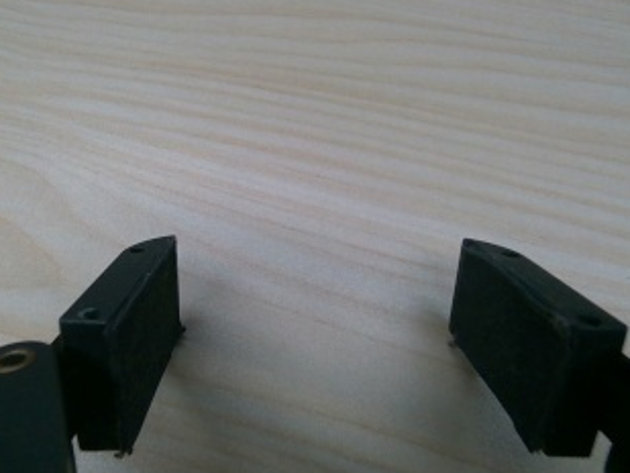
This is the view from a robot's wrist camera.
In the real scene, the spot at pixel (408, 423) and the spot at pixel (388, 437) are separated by five millimetres, point to point.
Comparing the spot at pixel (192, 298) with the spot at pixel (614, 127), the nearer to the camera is the spot at pixel (192, 298).
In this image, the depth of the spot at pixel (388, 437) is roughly ninety-five millimetres.
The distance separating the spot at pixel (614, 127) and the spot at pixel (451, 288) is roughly eighty-three millimetres.
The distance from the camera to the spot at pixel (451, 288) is one hundred fifteen millimetres.
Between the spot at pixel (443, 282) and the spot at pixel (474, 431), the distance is thirty-five millimetres.
